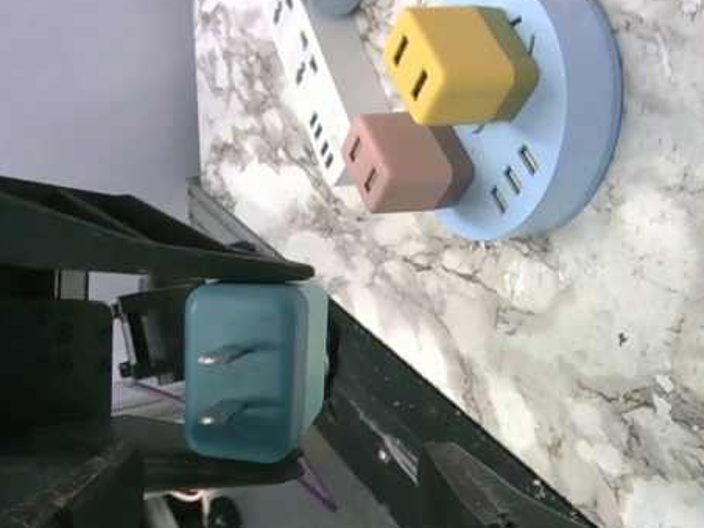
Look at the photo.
Of the teal plug at x=257, y=324 or the yellow plug at x=463, y=70, which one would someone be wrong to call the one on the right in this photo? -> the teal plug
If a sensor reports each object's distance from the lens in meters, which reading would be higher, the teal plug at x=257, y=324 or the yellow plug at x=463, y=70? -> the yellow plug
From the camera, which is not to the right of the other, the yellow plug at x=463, y=70 or the teal plug at x=257, y=324? -> the teal plug
Would the teal plug at x=257, y=324 lead if the yellow plug at x=463, y=70 and the teal plug at x=257, y=324 got reeled in toward the camera together? -> yes
With y measured downward from the top of the image, whose center has the lower y number, the teal plug at x=257, y=324 or the yellow plug at x=463, y=70? -> the yellow plug
